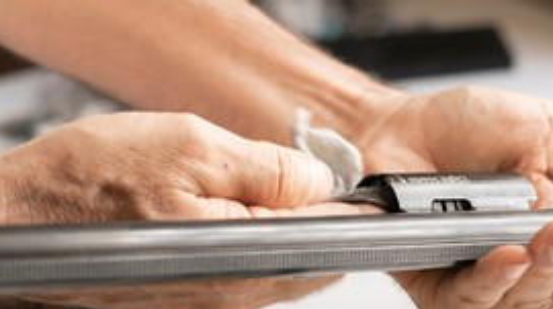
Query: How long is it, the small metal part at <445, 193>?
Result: 85 mm
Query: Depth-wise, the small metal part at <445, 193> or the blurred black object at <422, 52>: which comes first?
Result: the small metal part
